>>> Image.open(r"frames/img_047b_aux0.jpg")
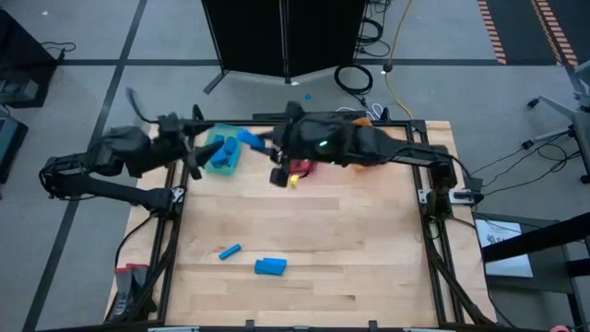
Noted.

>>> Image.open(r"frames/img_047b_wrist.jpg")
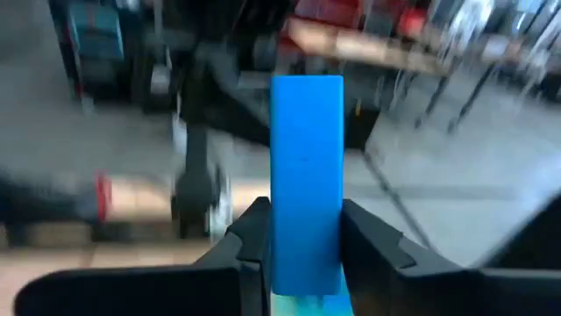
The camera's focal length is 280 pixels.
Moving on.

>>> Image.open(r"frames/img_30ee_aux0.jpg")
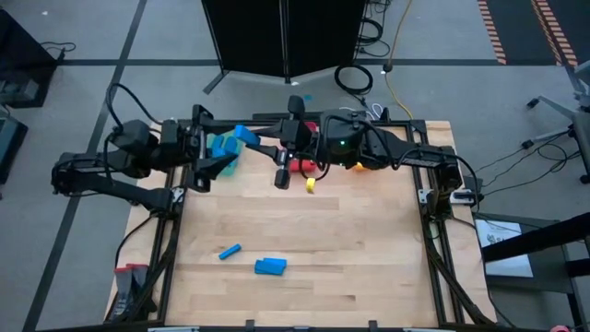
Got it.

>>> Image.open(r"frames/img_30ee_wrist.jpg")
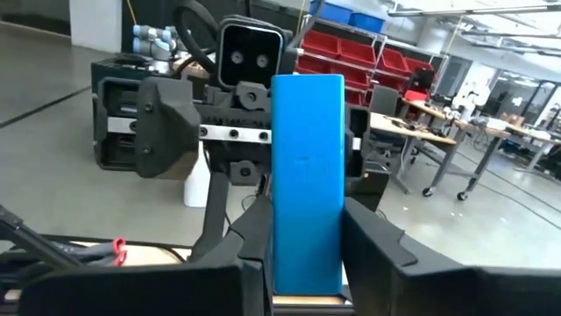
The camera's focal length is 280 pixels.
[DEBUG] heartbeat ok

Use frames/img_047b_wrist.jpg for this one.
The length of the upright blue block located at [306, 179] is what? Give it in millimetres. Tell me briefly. The real-world length of the upright blue block located at [306, 179] comes to approximately 71 millimetres.
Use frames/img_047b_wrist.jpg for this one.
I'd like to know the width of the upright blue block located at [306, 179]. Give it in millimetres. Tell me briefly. Edge to edge, the upright blue block located at [306, 179] spans 23 millimetres.
